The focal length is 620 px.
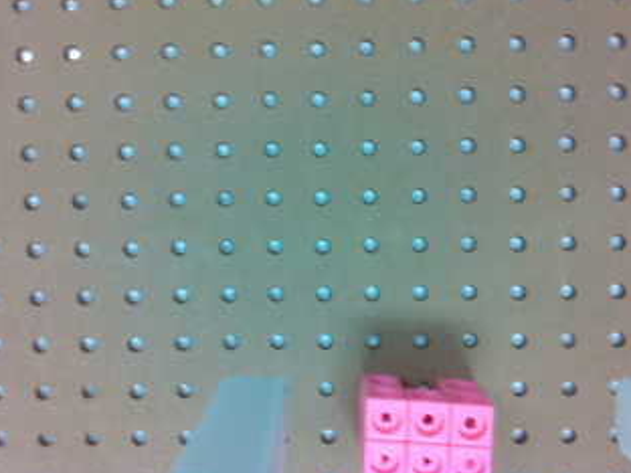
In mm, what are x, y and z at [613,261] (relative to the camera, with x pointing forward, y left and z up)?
(315, -150, -13)

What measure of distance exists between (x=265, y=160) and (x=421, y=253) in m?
0.093

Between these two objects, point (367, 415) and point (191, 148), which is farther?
point (191, 148)

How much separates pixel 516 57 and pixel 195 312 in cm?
20.7

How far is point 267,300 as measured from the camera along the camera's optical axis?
12.58 inches

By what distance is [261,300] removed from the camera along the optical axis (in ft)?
1.048

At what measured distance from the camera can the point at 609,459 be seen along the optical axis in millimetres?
321

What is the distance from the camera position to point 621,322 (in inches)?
12.45

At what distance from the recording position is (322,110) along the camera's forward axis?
0.313 m

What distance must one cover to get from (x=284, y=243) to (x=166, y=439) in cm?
11.9

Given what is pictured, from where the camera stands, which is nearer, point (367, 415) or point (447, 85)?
point (367, 415)

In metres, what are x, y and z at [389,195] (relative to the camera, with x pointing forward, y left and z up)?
(0.315, -0.038, 0.021)

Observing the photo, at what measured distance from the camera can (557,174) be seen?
12.31 inches

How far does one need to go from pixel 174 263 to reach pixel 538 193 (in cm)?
18.8

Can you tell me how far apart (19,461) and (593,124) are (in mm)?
341

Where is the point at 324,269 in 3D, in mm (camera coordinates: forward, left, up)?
(318, -5, -17)

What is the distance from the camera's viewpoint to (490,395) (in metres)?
0.320

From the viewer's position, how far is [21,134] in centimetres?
31.7

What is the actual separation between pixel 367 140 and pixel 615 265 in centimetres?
14.0

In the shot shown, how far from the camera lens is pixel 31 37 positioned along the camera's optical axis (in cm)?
31.4
